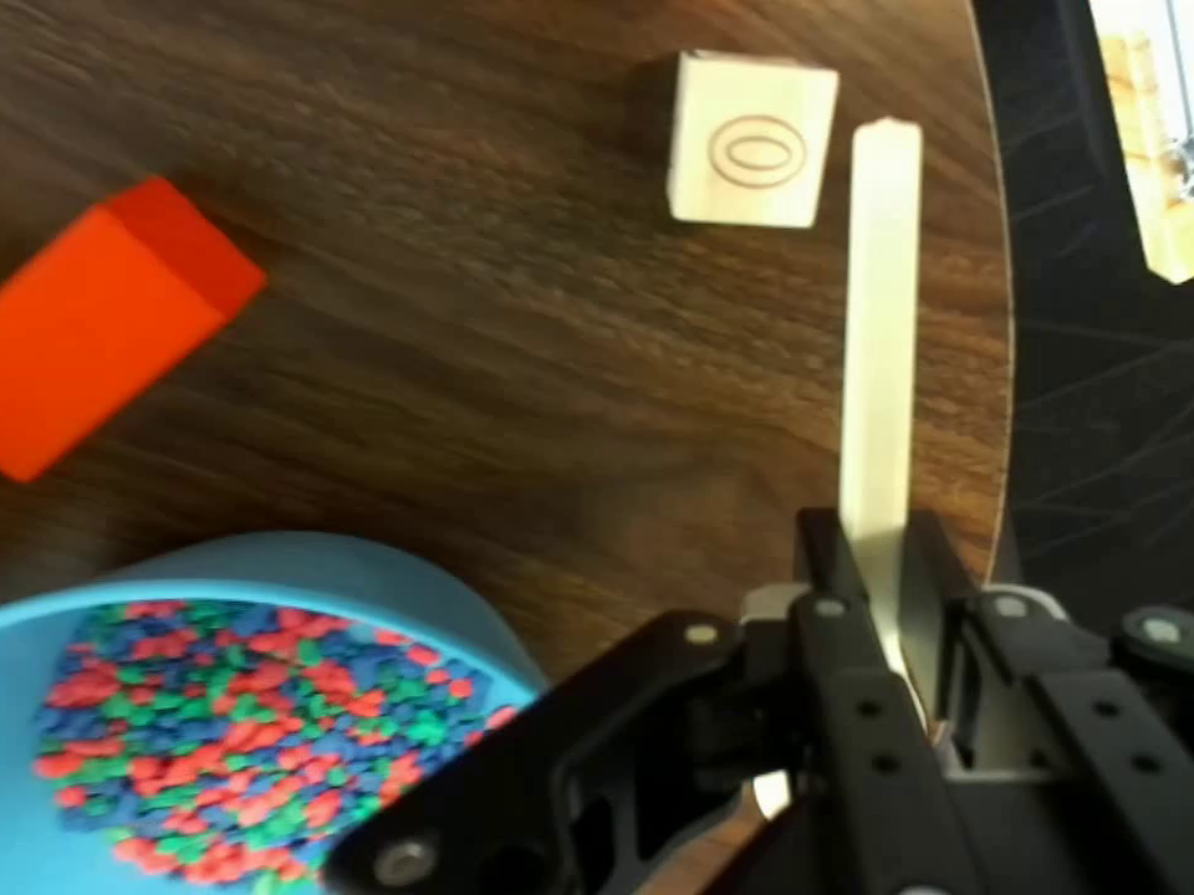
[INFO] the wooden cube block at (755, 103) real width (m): 0.031
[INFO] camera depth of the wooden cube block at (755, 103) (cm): 17.8
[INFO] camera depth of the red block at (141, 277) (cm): 17.6
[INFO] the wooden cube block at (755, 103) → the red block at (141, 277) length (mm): 123
